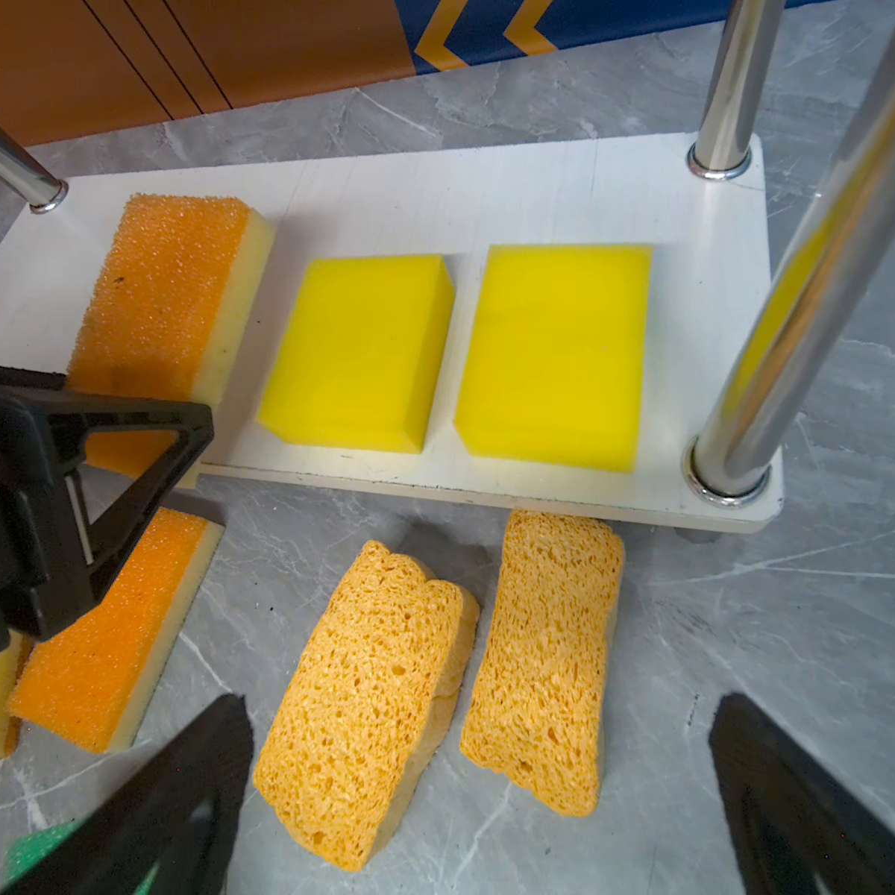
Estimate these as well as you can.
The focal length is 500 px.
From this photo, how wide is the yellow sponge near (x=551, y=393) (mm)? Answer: 68 mm.
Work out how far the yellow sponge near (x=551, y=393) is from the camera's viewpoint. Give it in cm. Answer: 19.2 cm.
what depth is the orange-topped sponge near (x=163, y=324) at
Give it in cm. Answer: 20.7 cm.
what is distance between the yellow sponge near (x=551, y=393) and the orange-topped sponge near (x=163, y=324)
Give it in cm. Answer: 16.1 cm.
